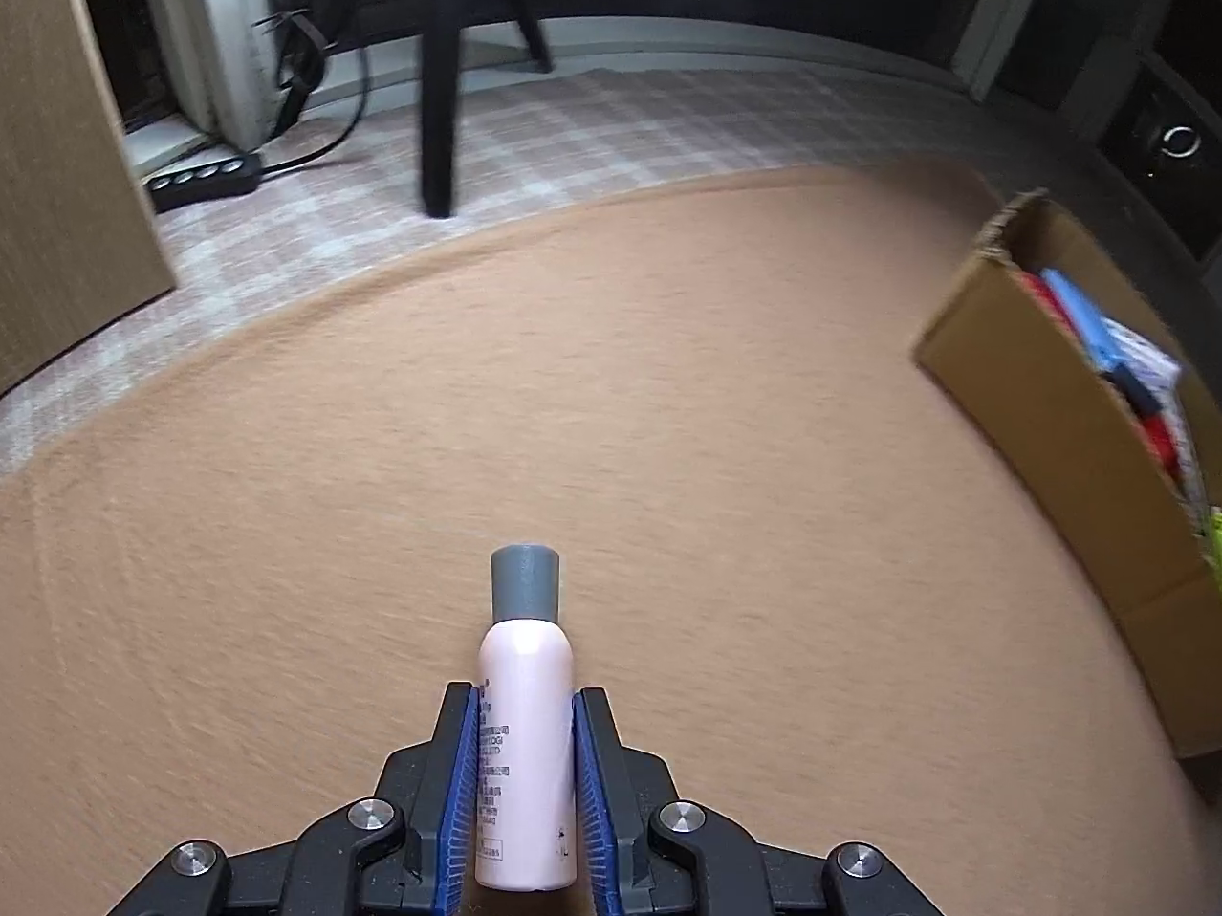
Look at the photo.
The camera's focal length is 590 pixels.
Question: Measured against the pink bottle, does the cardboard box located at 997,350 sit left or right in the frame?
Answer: right

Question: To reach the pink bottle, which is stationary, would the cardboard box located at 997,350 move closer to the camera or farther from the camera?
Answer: closer

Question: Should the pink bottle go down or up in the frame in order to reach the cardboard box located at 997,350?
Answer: up

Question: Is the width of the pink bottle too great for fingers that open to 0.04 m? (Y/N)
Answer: N

